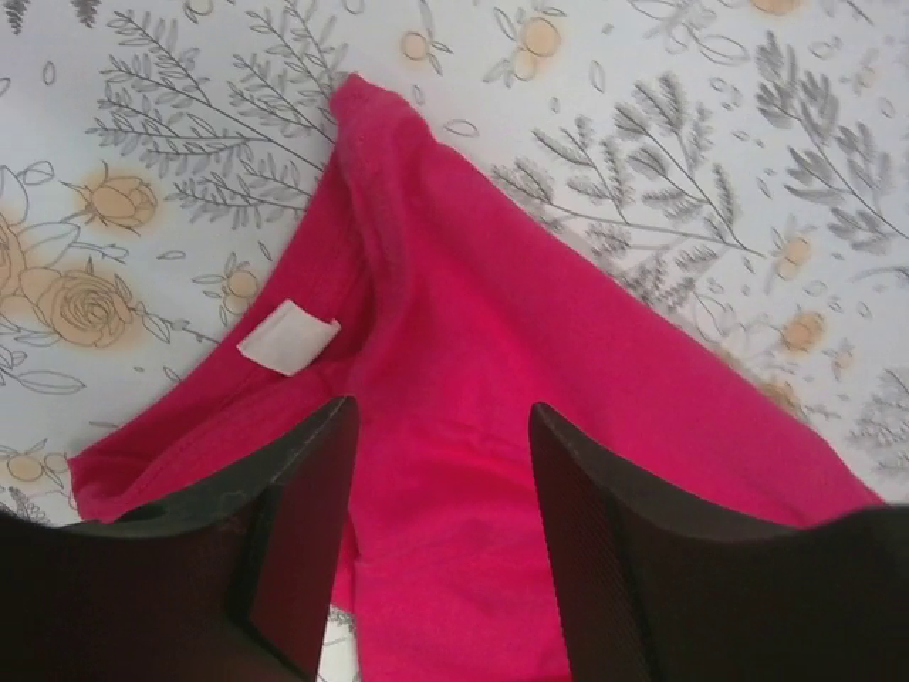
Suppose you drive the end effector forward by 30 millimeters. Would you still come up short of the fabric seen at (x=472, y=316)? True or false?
true
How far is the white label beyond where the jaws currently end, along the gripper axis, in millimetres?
44
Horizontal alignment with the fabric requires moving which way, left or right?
right
